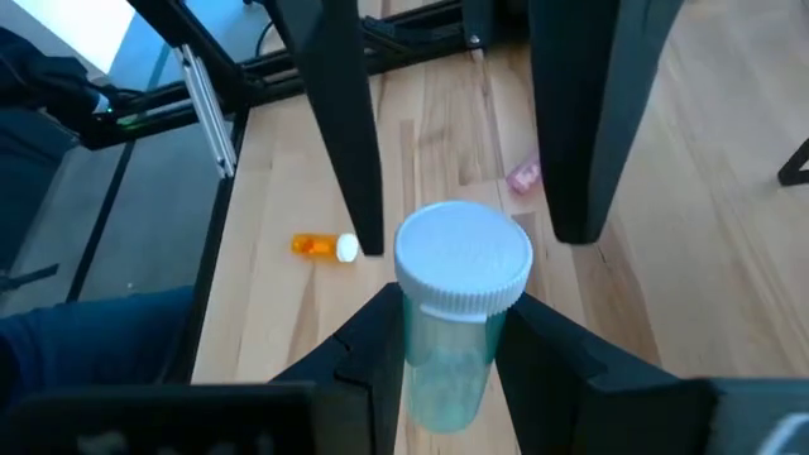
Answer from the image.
Input: narrower than 0.01 meters, the cap @ (x=462, y=248)?
Output: no
Input: If I'm looking through this camera, how far away is the cap @ (x=462, y=248)? Round it.
Output: 0.08 meters
